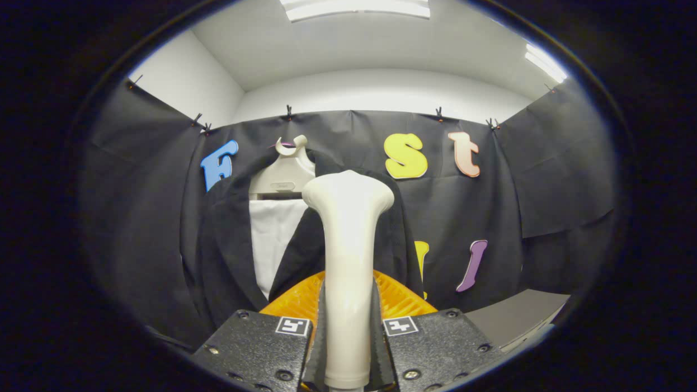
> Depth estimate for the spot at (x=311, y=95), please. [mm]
1530 millimeters.
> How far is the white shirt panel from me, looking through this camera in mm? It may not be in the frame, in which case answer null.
262 millimeters.
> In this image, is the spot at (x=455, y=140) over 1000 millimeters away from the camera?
No.
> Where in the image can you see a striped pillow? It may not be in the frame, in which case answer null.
null
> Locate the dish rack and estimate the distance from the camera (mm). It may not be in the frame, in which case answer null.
null
